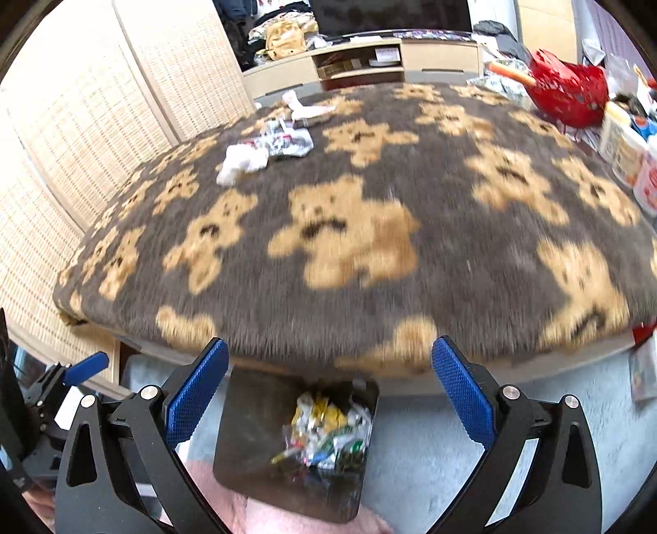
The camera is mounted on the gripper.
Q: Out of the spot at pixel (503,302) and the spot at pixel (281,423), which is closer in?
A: the spot at pixel (503,302)
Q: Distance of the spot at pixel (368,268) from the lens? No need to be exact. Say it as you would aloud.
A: seventeen centimetres
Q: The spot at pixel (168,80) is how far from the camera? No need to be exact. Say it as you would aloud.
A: fifty-six centimetres
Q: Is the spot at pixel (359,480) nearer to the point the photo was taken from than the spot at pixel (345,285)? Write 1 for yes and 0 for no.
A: 0
